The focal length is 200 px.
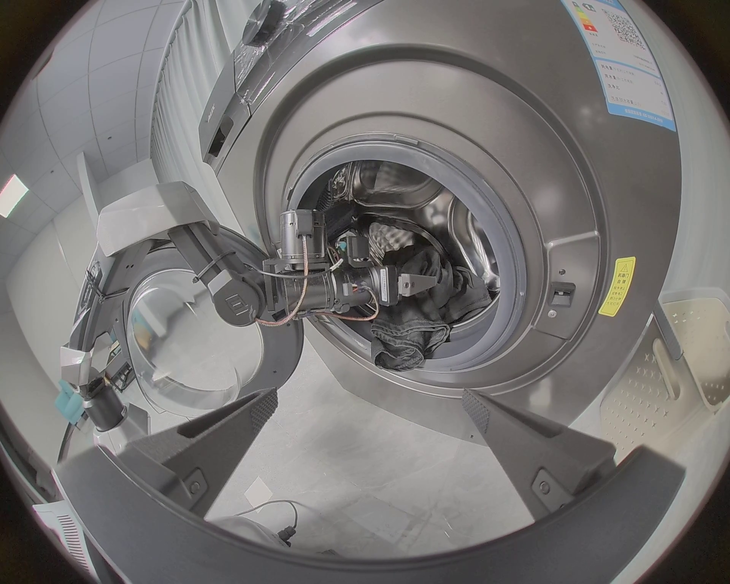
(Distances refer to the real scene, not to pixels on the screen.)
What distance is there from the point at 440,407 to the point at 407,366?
0.136 meters

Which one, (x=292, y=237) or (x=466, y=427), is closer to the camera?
(x=292, y=237)

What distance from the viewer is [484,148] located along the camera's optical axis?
10.3cm

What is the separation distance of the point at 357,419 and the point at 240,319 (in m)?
0.522

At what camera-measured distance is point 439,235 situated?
0.432 m

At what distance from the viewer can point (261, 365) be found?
0.372 metres

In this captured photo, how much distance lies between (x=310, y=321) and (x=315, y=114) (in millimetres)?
373

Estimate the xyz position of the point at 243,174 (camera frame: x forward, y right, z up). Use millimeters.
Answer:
(247, -188, 180)

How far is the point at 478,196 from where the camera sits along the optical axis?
0.122 meters

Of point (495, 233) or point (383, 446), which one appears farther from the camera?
point (383, 446)

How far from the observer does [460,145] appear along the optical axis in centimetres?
11.1

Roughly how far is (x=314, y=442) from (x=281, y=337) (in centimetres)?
40.9

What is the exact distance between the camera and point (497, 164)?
0.105m

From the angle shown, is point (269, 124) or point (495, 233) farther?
point (269, 124)

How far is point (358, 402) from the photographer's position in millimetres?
598

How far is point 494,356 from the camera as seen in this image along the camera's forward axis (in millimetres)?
203

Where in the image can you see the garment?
(411, 335)

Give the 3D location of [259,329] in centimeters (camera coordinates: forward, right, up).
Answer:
(34.3, -19.9, -7.2)
